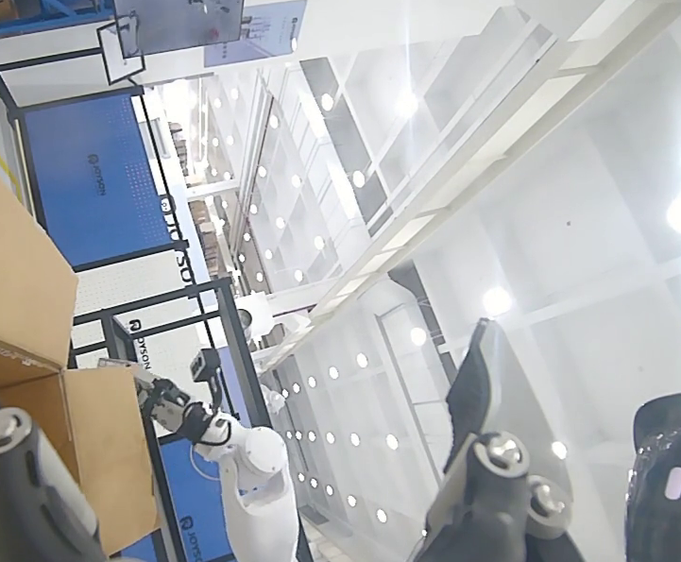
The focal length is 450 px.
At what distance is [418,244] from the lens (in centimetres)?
571.5

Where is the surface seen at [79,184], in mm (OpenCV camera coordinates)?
(-2115, -804, 3417)

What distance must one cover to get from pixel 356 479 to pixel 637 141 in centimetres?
510.5

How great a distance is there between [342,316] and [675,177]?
13.008ft

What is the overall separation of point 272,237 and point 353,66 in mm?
2510

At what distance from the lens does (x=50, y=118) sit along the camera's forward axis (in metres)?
3.503

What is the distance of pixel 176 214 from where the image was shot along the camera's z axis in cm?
358.9

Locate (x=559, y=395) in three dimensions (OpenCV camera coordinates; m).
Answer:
(2.150, 1.135, 4.801)

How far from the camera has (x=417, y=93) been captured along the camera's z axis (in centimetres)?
517.1

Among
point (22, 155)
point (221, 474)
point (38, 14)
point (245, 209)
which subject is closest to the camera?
point (221, 474)

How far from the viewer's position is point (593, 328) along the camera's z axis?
15.249 feet

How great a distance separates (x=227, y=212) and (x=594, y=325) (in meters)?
4.556

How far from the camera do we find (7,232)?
322 mm

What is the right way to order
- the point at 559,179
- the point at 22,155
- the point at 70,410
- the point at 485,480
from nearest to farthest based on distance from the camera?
the point at 485,480 → the point at 70,410 → the point at 22,155 → the point at 559,179

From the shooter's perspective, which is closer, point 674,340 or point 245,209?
point 674,340

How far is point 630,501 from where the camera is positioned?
590mm

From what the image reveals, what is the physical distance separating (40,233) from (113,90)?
3.987 metres

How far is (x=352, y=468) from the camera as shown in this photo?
6.471 m

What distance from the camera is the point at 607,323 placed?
457.8 centimetres

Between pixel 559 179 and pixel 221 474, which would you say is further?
pixel 559 179

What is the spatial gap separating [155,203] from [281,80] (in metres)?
2.921

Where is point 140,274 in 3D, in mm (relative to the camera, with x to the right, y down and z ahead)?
(-1561, -59, 3356)

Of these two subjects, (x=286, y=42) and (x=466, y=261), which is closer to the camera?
(x=286, y=42)
